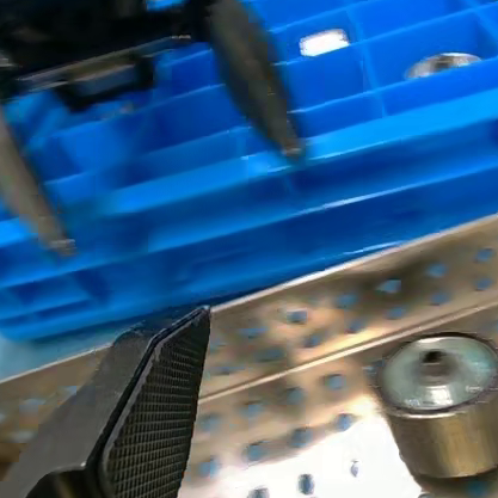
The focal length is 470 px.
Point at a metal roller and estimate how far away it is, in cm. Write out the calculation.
Location: (440, 385)
Edge pixels: (429, 337), (464, 476)
Apparent size = √((464 − 429)² + (476 − 337)²) = 143 px
True size ≈ 3.3 cm
Distance from the camera = focal length × true size / apparent size = 470 × 3.3 / 143 = 10.8 cm
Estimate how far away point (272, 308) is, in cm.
13.5
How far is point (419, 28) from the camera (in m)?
0.207
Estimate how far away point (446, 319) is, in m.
0.142
